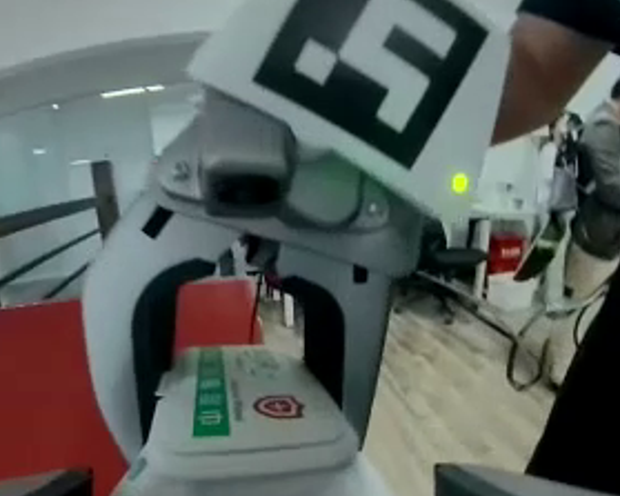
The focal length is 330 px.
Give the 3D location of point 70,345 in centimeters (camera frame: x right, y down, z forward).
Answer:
(-51.0, 19.6, 58.3)

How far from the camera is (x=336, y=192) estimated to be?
0.401ft

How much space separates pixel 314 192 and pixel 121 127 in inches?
191.95

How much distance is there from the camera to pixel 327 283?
13.3 centimetres

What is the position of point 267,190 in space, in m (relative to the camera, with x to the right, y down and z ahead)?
(-0.014, -0.019, 0.111)

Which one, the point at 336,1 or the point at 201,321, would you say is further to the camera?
the point at 201,321

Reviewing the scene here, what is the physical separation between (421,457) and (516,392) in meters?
0.745

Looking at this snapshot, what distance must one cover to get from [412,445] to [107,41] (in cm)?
326.7

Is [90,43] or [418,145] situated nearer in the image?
[418,145]

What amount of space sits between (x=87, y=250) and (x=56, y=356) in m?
4.147

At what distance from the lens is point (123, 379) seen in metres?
0.115

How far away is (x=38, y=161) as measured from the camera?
369.2cm

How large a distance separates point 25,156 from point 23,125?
0.426 metres

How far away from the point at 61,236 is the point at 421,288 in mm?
4458

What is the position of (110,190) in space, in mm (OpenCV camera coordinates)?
(-1604, -517, 2455)

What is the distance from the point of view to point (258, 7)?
9.6cm

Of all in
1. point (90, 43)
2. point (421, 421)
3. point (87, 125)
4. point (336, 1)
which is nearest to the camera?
point (336, 1)

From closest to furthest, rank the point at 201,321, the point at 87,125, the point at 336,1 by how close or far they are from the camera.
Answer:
the point at 336,1, the point at 201,321, the point at 87,125

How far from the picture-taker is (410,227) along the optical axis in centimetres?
13.6

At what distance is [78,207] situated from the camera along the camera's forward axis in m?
1.797

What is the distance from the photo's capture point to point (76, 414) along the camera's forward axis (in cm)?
38.2

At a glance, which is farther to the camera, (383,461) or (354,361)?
(383,461)

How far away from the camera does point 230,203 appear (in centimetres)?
11.5
